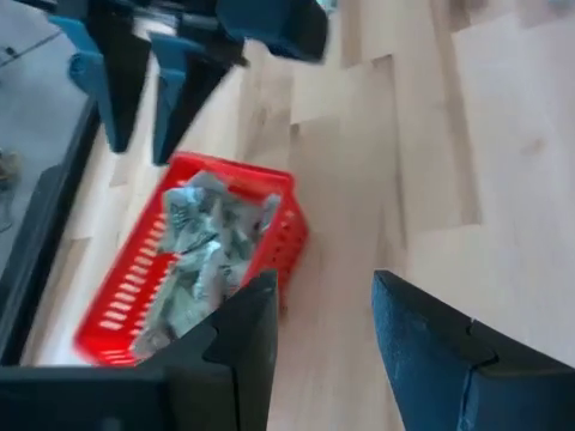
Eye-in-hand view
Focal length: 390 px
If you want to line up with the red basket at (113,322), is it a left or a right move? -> left
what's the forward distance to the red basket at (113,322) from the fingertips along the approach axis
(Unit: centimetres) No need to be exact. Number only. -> 13
